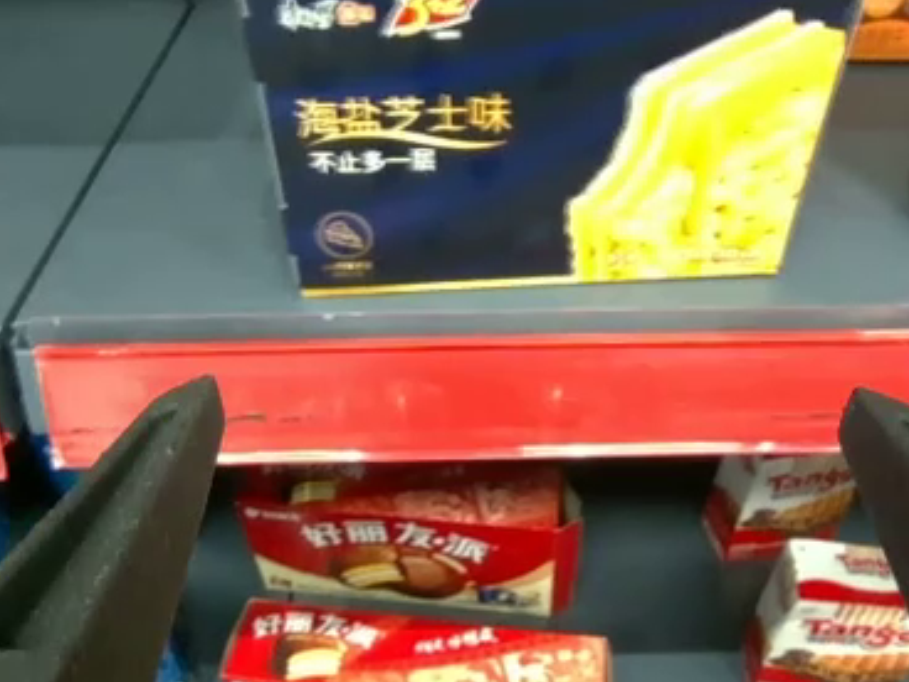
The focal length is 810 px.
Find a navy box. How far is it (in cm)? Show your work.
Pixel: (559, 124)
Endpoints: (270, 140), (818, 140)
Apparent size = 818 − 270 = 548 px
True size ≈ 16.1 cm
Depth = focal length × true size / apparent size = 810 × 16.1 / 548 = 23.8 cm
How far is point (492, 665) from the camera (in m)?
0.514
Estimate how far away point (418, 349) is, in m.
0.261
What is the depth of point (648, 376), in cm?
26.6
